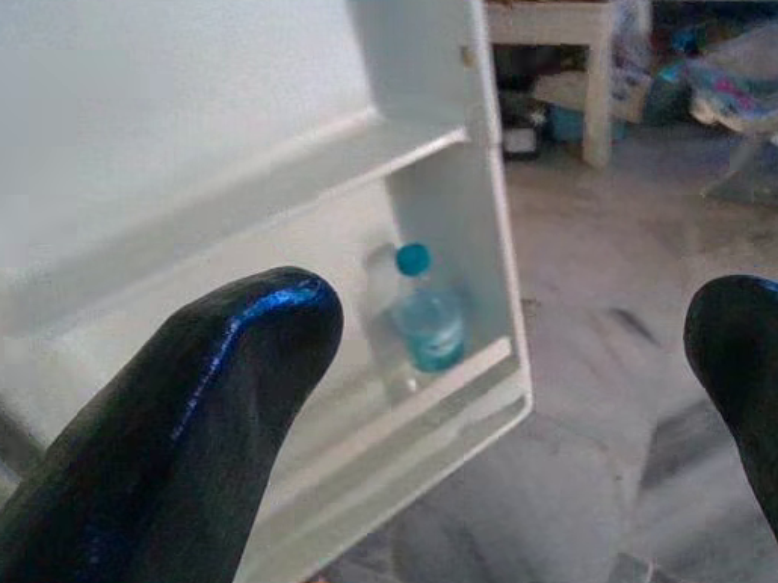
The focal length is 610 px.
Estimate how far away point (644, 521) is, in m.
0.875
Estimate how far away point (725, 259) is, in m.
1.255
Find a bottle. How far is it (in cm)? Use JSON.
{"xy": [428, 316], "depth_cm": 58.3}
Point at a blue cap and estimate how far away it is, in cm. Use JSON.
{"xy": [411, 256], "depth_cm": 55.1}
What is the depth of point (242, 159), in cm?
44.1
